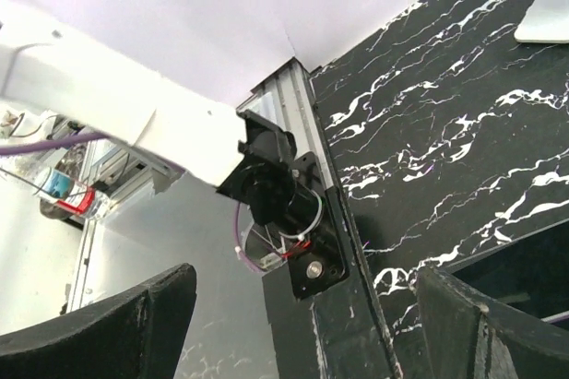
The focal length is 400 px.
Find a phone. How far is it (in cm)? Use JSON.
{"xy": [551, 274], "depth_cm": 31.0}
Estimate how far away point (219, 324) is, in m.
0.503
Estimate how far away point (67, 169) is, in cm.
98.5
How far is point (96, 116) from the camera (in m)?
0.306
